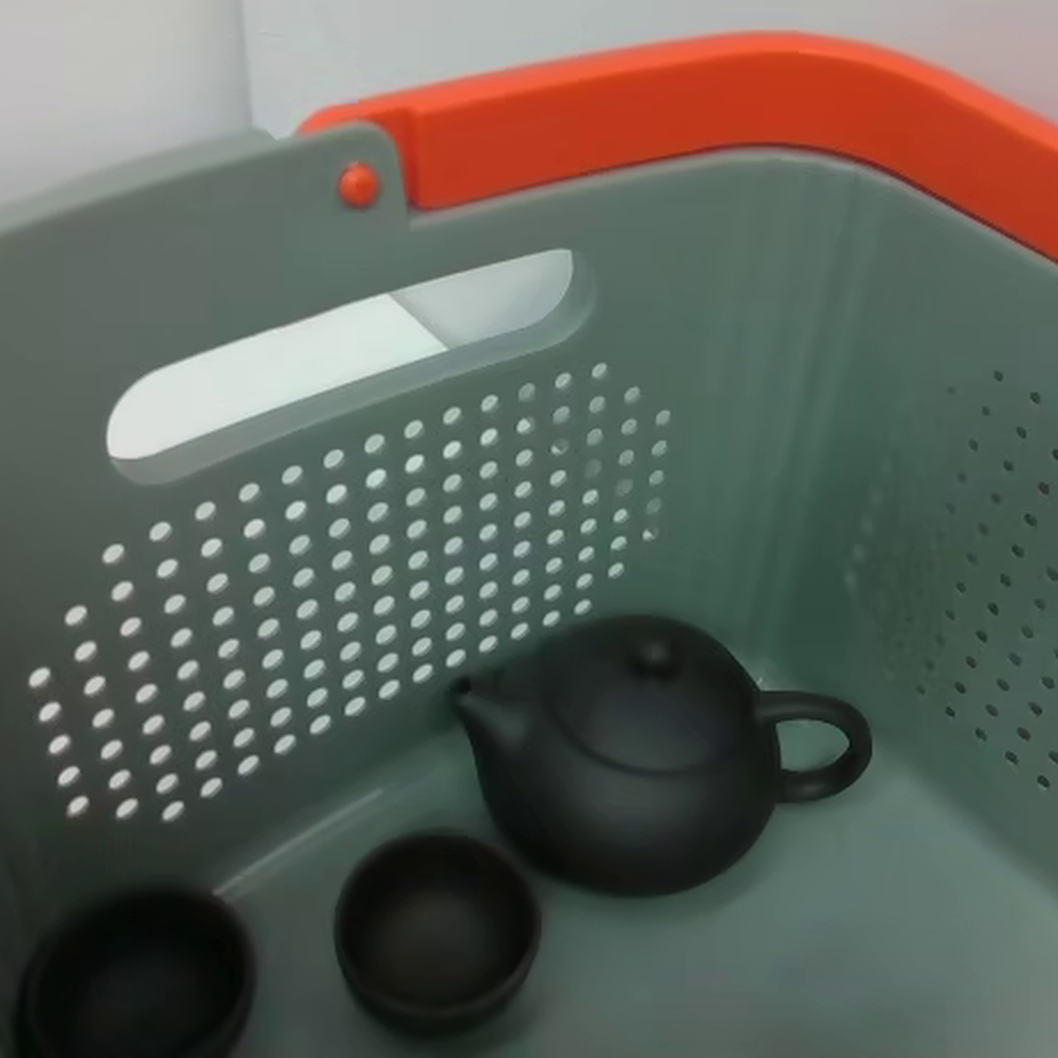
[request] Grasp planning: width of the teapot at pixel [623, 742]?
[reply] I'd estimate 3.2 inches.
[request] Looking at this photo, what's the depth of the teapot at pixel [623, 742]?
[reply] I'd say 13.5 inches.
